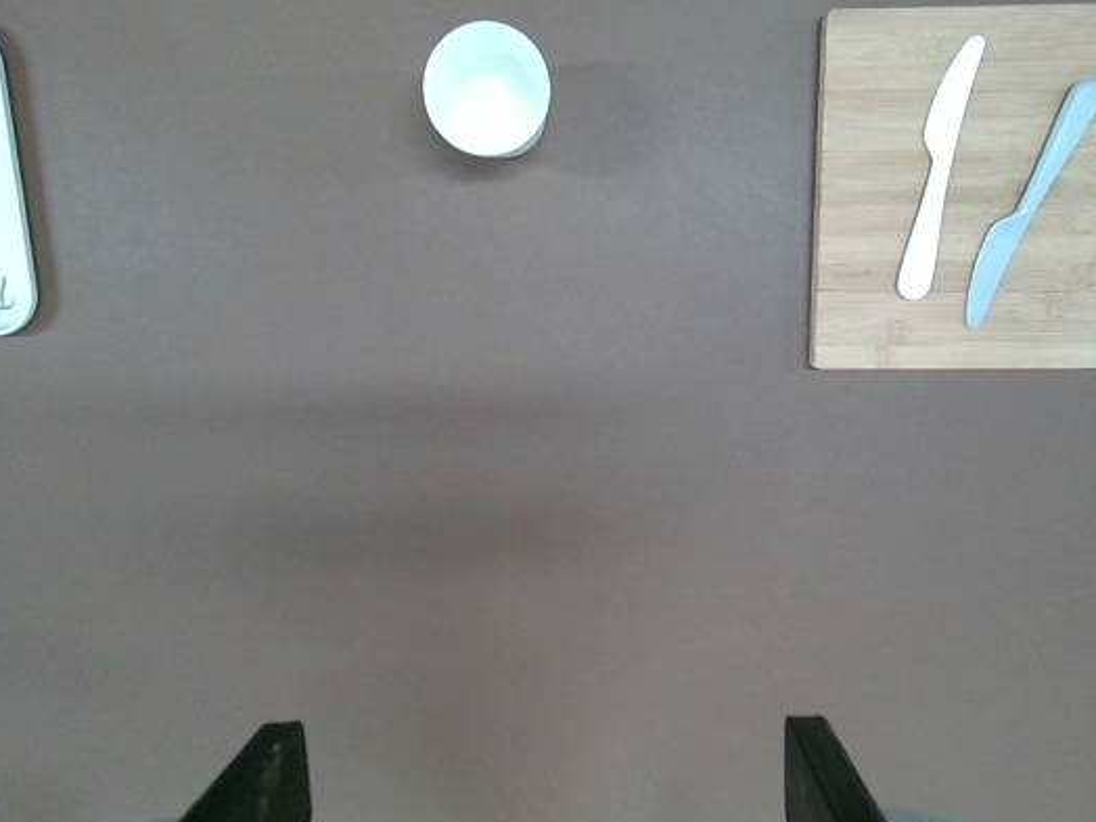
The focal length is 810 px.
Prompt: I'm curious how wide the cup is. Reply in plain English.
Response: 74mm wide.

